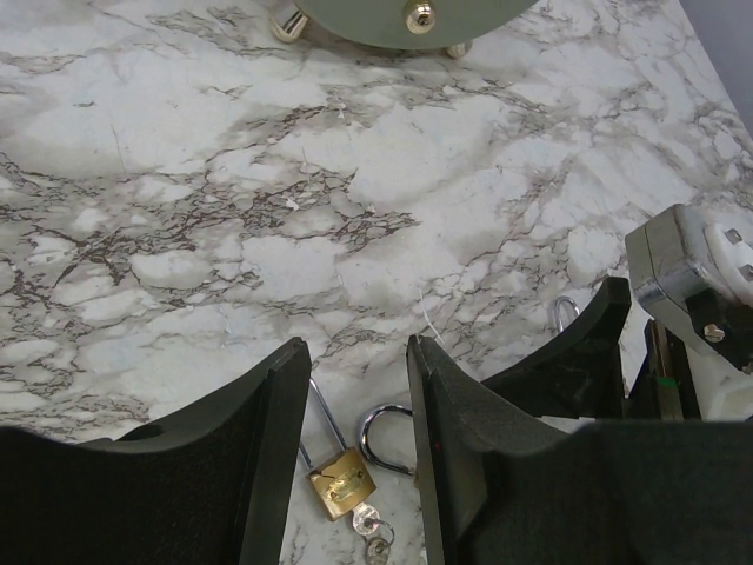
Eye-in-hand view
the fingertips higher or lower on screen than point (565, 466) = higher
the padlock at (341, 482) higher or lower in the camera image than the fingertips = lower
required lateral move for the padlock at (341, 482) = left
